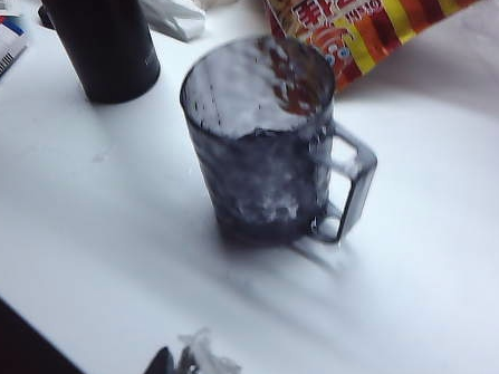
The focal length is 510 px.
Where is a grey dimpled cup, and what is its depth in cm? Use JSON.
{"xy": [258, 95], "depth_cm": 30.4}
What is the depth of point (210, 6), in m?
0.468
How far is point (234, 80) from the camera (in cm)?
29.1
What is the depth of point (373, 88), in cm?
37.5
